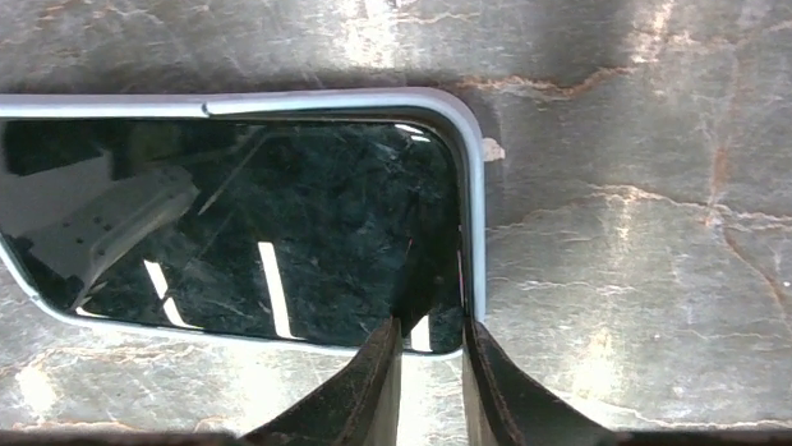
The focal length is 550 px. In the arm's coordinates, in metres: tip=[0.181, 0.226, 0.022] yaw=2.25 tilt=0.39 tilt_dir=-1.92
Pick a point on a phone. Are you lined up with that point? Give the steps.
Phone: at (251, 216)
Going straight down, the gripper lands at: (435, 319)
Offset right in the image: about -0.050 m
Offset up in the image: about 0.029 m
Image right, in the arm's axes = (cos(yaw), sin(yaw)) = (cos(2.25), sin(2.25)) = (-0.628, 0.778)
Image up, in the arm's axes = (-sin(yaw), cos(yaw)) = (-0.778, -0.628)
Move = offset right * image right + offset up * image up = -0.050 * (-0.628, 0.778) + 0.029 * (-0.778, -0.628) = (0.009, -0.057) m
Goal = tip + move = (0.181, 0.226) + (0.009, -0.057) = (0.190, 0.169) m
Length of the move = sqrt(0.009^2 + (-0.057)^2) = 0.058 m
Lined up (within 0.02 m)? 0.058 >= 0.02, so no
